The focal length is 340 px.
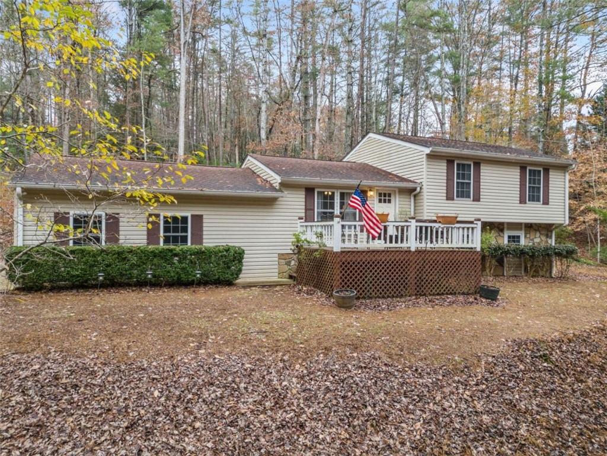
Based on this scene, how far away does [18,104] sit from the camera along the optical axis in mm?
3078

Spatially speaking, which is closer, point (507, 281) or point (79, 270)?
point (79, 270)

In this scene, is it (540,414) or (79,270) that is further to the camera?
(79,270)

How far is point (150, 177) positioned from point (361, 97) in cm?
2059

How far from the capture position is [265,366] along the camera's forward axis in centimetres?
427

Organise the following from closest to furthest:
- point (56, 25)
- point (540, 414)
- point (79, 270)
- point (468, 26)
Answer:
point (56, 25) < point (540, 414) < point (79, 270) < point (468, 26)

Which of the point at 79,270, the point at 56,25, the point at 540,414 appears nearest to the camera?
the point at 56,25

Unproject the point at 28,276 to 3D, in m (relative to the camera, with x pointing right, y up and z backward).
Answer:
(-5.91, -1.05, -7.34)

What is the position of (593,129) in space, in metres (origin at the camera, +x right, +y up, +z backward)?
(16.07, 5.48, -18.97)

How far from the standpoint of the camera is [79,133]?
3.60 m

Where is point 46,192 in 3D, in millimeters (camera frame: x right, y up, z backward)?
(-6062, 846, -8062)

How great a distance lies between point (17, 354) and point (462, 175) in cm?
1215

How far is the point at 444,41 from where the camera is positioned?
69.3 ft

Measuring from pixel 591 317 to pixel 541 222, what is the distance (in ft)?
22.2

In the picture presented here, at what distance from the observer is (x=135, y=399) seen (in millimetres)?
3488

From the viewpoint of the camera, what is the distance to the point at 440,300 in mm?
7875

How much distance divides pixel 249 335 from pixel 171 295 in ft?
10.7

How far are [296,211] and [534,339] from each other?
6821 mm

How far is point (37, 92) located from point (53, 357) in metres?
7.41

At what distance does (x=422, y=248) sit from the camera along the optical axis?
830 cm

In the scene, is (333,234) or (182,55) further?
(182,55)

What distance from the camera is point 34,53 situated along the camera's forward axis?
419 centimetres

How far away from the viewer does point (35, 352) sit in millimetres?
4129
